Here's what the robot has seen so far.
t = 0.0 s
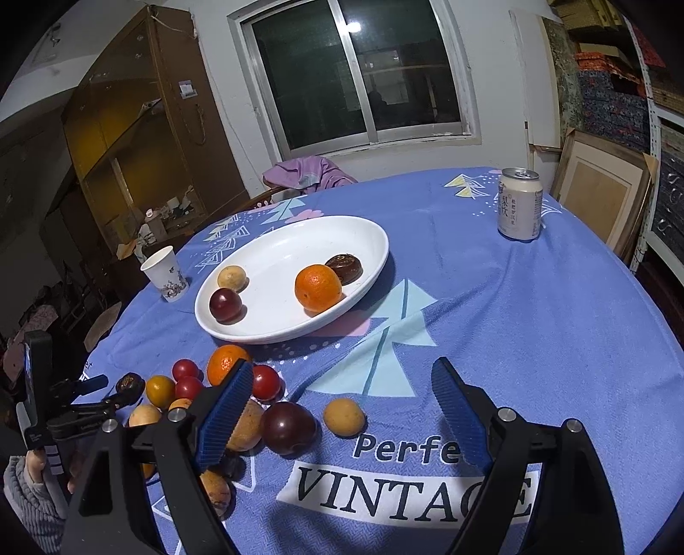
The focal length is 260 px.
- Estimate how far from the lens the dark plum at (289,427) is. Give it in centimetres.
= 15.2
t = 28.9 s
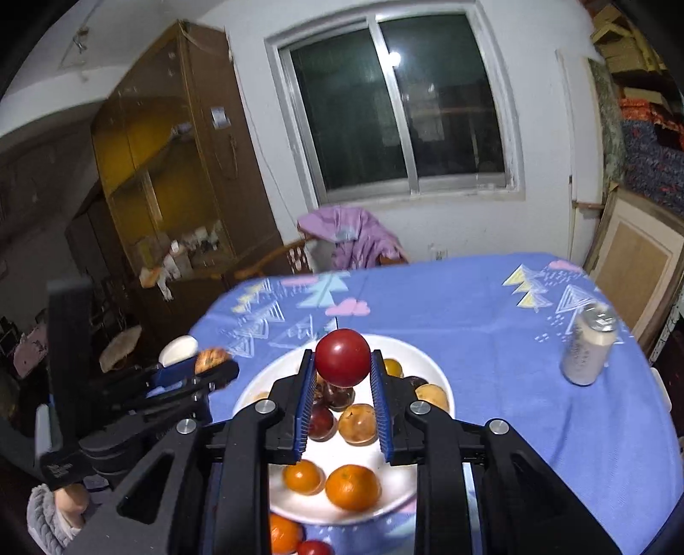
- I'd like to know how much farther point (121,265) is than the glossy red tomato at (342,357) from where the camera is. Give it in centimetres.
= 133.9
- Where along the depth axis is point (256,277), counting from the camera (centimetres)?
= 109.0
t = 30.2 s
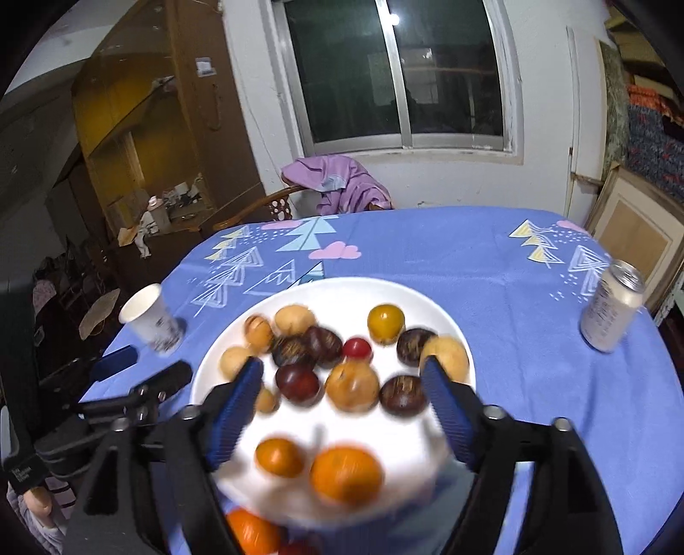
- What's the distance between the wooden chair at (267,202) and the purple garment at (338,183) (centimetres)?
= 32.2
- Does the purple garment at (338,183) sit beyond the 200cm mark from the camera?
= No
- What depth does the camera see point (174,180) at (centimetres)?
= 133.8
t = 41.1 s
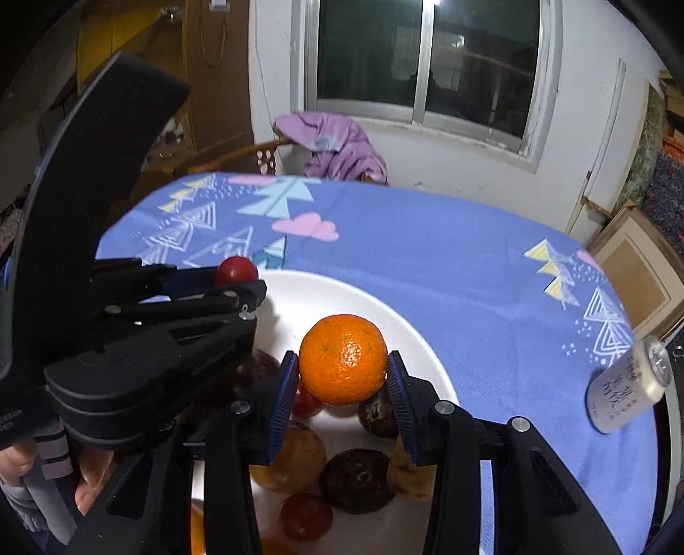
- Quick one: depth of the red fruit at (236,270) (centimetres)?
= 15.8
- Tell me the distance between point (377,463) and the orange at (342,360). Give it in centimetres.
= 6.7
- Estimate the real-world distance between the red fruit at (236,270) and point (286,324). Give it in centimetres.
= 6.5
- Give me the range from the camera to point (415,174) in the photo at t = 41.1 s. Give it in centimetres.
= 108.7
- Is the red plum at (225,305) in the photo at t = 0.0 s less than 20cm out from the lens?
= No
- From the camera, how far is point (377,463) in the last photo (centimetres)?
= 11.8
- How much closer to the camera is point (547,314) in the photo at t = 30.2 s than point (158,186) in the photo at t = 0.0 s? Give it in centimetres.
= 115.5
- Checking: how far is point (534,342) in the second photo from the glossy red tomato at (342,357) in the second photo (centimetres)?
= 33.6
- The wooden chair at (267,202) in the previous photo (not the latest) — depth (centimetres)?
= 105.4
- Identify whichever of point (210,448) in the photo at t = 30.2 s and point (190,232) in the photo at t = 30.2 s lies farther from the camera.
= point (190,232) in the photo at t = 30.2 s
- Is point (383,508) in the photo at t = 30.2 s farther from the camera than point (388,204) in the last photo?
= No
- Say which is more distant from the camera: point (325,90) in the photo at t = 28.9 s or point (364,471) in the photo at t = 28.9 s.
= point (325,90) in the photo at t = 28.9 s
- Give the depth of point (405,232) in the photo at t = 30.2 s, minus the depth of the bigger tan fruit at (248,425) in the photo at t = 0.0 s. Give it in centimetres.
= 27.0
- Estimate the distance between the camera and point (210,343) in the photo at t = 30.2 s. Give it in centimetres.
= 31.2
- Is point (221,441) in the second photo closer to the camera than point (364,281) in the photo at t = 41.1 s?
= Yes
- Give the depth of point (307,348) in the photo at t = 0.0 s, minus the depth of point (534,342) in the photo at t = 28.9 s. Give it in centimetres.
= -5.5
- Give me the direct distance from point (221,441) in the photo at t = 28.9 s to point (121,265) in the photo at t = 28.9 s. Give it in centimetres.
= 216.4
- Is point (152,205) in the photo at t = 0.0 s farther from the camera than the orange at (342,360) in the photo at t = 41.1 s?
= Yes
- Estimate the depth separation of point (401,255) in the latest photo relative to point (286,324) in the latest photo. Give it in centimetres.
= 8.1
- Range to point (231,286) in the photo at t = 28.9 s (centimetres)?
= 111.5
